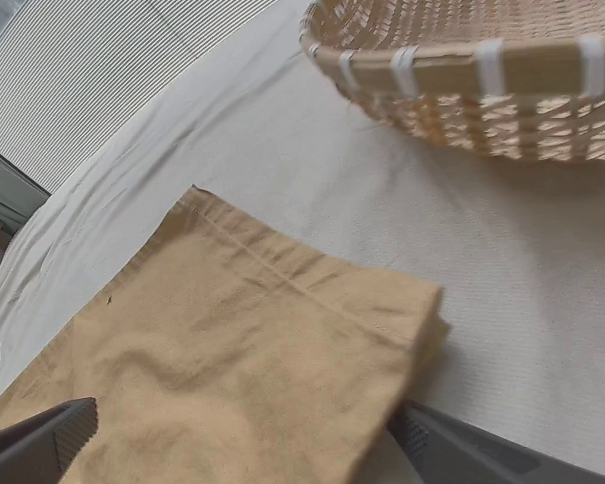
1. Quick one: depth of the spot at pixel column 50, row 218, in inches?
27.5
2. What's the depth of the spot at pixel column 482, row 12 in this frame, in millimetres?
213
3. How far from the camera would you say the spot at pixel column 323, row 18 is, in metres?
0.194
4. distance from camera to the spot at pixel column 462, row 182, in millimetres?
150
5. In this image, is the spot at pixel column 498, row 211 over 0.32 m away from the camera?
Nope
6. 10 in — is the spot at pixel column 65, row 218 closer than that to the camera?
Nope
